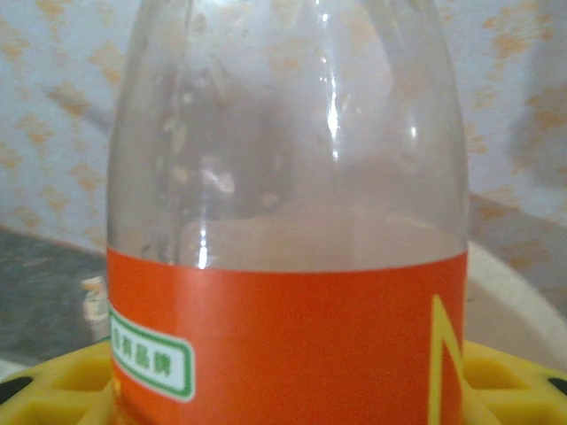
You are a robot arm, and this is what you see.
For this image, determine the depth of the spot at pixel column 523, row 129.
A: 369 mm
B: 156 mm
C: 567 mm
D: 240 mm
A
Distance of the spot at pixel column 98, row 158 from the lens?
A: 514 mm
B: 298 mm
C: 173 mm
A
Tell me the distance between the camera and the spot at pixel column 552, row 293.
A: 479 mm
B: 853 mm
A
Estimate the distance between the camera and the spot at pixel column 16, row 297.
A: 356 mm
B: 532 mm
B
